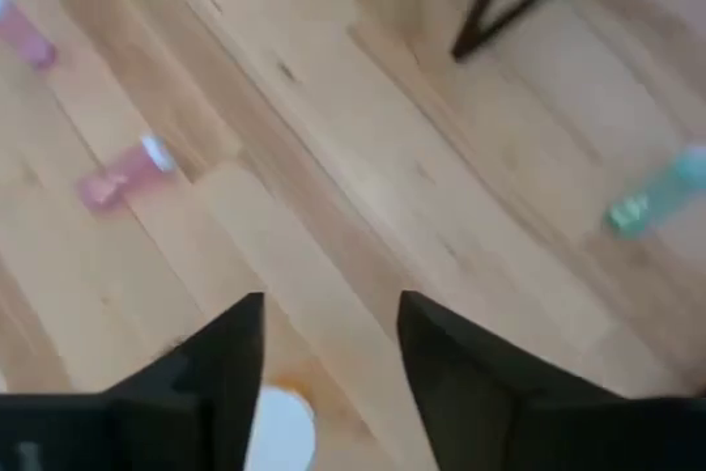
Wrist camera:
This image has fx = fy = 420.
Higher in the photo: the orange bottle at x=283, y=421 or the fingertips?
the fingertips
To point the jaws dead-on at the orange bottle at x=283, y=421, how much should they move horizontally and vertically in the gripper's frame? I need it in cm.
left by 1.6 cm / down by 10.1 cm
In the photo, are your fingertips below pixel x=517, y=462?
no
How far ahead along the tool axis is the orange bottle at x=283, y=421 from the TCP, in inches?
2.6 in
